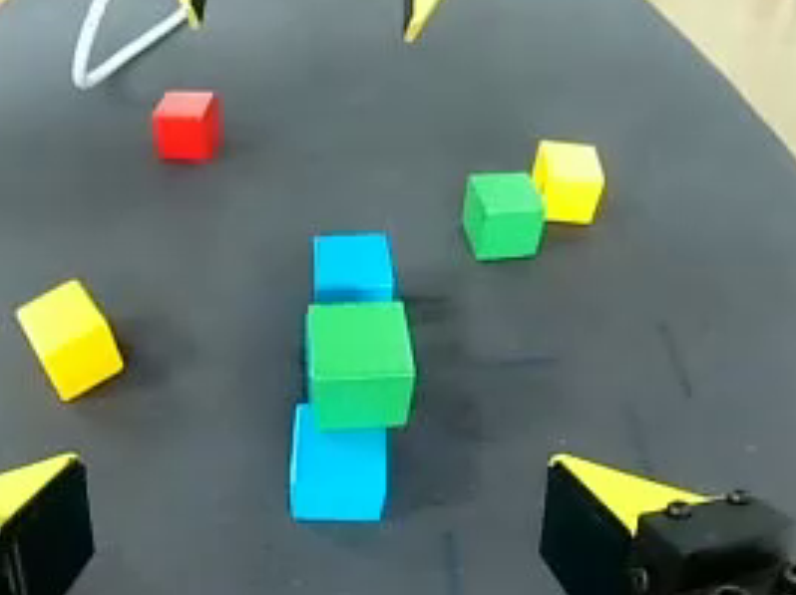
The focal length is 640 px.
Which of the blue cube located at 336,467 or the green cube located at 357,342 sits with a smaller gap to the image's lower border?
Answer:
The blue cube
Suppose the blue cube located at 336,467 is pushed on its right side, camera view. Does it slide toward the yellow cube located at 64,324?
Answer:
Yes
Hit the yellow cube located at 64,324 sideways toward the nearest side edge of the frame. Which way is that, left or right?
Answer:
Left
